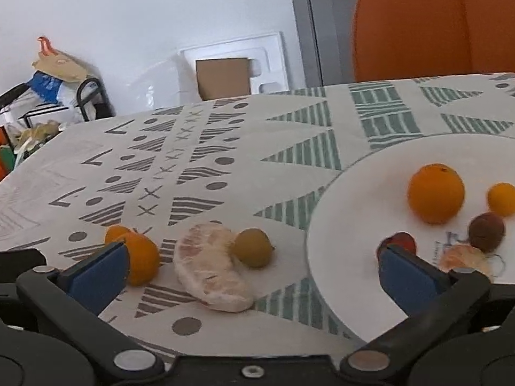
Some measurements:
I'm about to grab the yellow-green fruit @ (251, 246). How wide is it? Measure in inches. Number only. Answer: 1.1
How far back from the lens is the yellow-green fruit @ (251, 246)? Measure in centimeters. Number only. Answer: 26.3
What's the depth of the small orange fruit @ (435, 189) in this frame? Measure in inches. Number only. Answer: 9.7
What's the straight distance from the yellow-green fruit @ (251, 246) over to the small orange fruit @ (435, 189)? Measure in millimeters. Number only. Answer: 129
